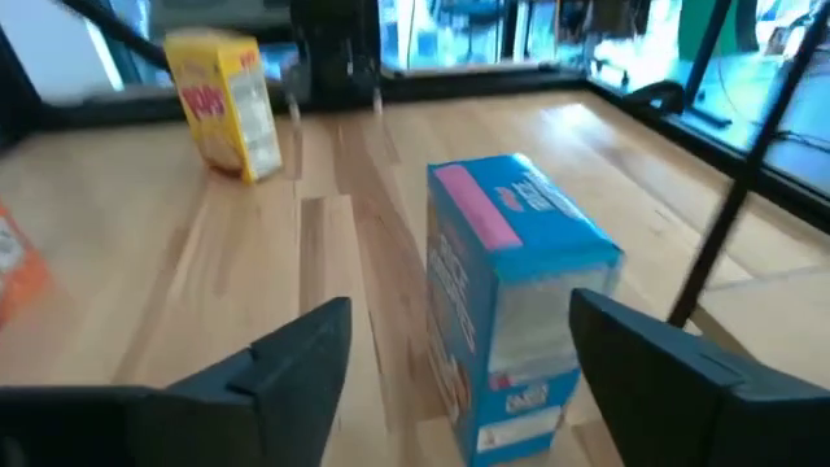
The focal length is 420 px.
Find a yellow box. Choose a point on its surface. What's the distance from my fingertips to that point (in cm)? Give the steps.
Where the fingertips would meet: at (464, 306), depth ≈ 10.9 cm
Yellow box: at (232, 100), depth ≈ 35.8 cm
Forward = object depth - fingertip depth = 35.8 - 10.9 = 24.9 cm
Right of the fingertips ≈ -17.4 cm
Down from the fingertips ≈ -13.3 cm
Straight-line distance = √(forward² + right² + down²) = √(24.9² + (-17.4)² + (-13.3)²) = 33.2 cm
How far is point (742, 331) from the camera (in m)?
0.199
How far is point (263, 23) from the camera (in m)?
0.785
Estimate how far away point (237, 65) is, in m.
0.353
